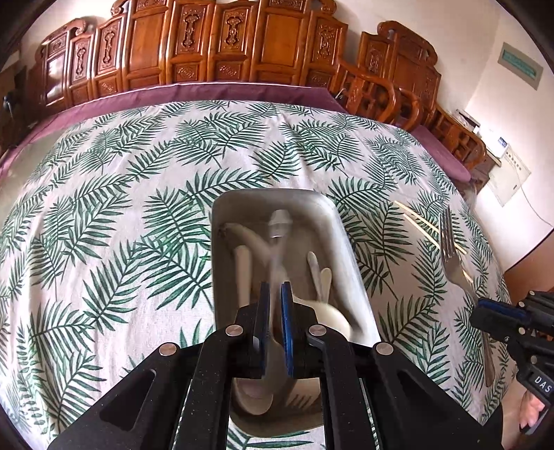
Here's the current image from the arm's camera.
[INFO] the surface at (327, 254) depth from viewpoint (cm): 22.8
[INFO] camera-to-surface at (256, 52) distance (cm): 82.4
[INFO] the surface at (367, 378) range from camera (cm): 6.0
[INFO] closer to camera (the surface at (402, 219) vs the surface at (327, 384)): surface at (327, 384)
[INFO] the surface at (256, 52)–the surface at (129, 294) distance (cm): 114.5
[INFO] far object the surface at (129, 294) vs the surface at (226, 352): surface at (129, 294)
